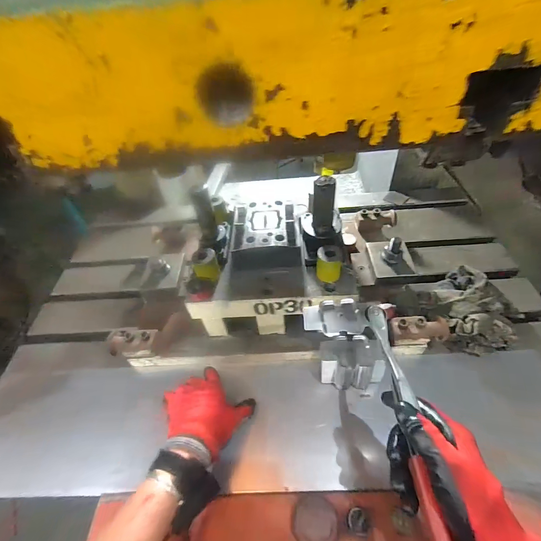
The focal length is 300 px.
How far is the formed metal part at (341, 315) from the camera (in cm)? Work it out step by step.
Endpoints: (303, 320), (368, 320)
Actual span: about 9.3 cm
Span in pixels = 368 - 303 = 65 px
Distance = focal length * actual span / span in pixels = 300 * 9.3 / 65 = 42.9 cm
